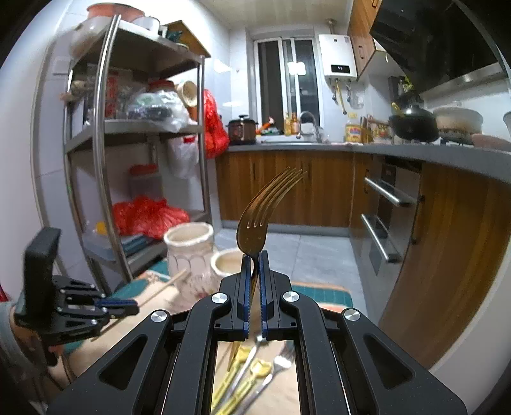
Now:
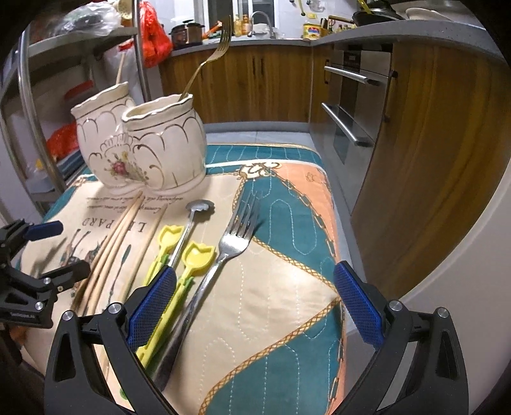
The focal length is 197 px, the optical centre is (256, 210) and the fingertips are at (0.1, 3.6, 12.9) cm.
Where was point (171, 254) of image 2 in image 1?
[243, 364]
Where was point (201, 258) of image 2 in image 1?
[262, 369]
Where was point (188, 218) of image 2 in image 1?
[254, 342]
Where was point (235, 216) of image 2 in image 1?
[285, 346]
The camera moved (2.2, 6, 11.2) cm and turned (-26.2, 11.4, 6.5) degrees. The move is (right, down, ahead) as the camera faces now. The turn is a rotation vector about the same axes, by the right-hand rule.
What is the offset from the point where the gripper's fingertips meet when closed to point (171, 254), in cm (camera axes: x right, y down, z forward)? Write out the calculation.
In image 1: (243, 364)
Lens distortion: too large to triangulate
Estimated depth ≈ 14.8 cm
Right of the camera ≈ -6.9 cm
Down from the camera ≈ 3.6 cm
Offset = (right, down, depth) - fingertips = (-6.9, 3.6, 14.8) - (0.1, 3.6, 12.9) = (-7.0, 0.0, 1.9) cm
Would closing now pinch that exact spot? no
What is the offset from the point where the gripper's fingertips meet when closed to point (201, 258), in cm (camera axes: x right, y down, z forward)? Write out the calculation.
In image 1: (262, 369)
Lens distortion: too large to triangulate
Estimated depth ≈ 14.4 cm
Right of the camera ≈ -4.2 cm
Down from the camera ≈ 3.7 cm
Offset = (right, down, depth) - fingertips = (-4.2, 3.7, 14.4) - (0.1, 3.6, 12.9) = (-4.3, 0.1, 1.5) cm
Would closing now pinch that exact spot? maybe
